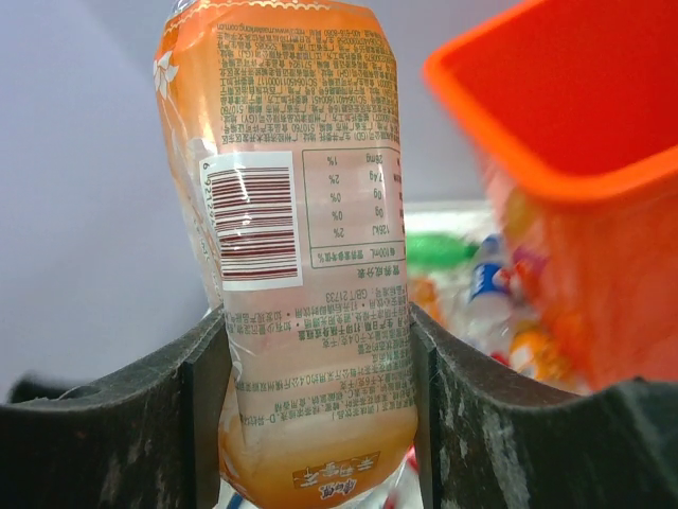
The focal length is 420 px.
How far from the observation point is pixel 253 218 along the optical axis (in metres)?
0.103

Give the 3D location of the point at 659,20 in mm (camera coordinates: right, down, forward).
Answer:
(335, -250, 434)

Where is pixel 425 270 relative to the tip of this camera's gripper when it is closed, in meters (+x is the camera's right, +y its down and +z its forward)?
(0.154, 0.004, 0.595)

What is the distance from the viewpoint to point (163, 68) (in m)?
0.109

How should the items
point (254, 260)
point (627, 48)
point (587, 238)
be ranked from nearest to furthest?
1. point (254, 260)
2. point (587, 238)
3. point (627, 48)

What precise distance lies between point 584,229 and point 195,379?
10.27 inches

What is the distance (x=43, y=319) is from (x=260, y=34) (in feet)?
2.712

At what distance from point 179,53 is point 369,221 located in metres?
0.065

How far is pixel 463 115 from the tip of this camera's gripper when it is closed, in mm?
255

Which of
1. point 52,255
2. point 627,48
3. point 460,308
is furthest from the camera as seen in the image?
point 52,255

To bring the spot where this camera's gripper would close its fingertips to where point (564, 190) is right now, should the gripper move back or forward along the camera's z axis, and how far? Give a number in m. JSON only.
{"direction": "forward", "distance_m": 0.093}

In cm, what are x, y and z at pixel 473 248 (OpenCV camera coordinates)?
(22.4, -1.5, 71.2)

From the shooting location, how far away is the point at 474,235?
2.489ft

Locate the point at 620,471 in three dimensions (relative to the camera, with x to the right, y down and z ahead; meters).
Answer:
(0.025, 0.019, 0.036)

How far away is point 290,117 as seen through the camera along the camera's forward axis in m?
0.105

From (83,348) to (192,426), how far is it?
85.3 cm

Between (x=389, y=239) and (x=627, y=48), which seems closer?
(x=389, y=239)

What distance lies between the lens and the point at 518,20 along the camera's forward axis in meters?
0.425

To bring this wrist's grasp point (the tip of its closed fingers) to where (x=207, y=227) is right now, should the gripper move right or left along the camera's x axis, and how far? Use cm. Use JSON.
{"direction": "left", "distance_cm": 2.9}

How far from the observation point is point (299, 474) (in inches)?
4.19

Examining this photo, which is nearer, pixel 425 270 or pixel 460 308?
pixel 460 308

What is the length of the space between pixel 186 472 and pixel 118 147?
911 millimetres

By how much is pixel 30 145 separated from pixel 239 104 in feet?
2.681

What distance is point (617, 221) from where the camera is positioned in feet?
0.859

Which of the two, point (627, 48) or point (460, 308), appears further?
point (460, 308)

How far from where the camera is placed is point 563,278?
0.349 meters

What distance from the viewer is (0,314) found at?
0.682 meters
